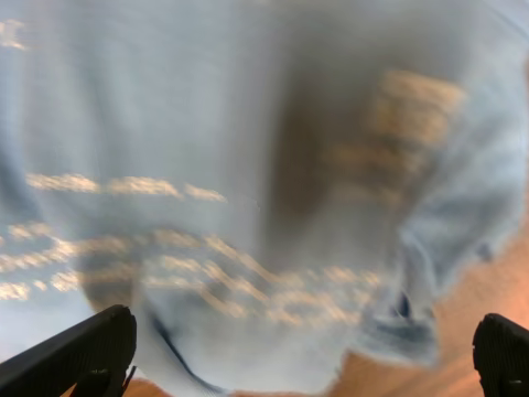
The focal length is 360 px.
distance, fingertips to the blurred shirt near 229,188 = 0.07 m
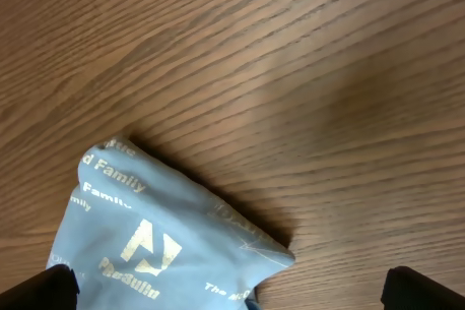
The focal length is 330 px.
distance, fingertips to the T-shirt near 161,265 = 0.17 m
